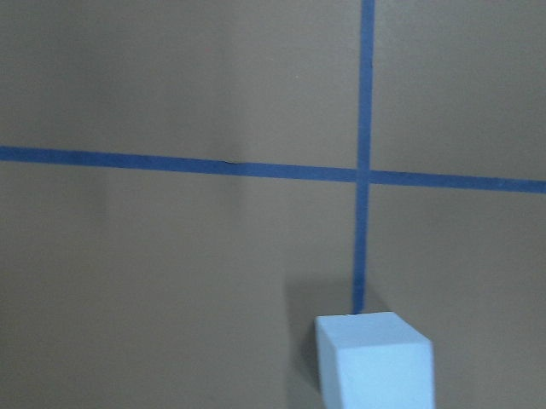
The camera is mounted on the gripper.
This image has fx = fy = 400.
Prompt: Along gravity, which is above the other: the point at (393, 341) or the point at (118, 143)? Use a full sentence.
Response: The one that's higher is the point at (393, 341).

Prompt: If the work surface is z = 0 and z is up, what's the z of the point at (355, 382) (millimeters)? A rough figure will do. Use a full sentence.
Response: Measured up from the work surface, the point at (355, 382) is at 62 mm.

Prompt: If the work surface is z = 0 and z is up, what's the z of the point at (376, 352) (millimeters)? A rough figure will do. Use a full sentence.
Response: Relative to the work surface, the height of the point at (376, 352) is 60 mm.

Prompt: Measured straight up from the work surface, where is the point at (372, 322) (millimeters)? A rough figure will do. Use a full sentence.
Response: Relative to the work surface, the height of the point at (372, 322) is 20 mm.

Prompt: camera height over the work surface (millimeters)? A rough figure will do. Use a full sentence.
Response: The lens's height over the work surface is 286 mm.

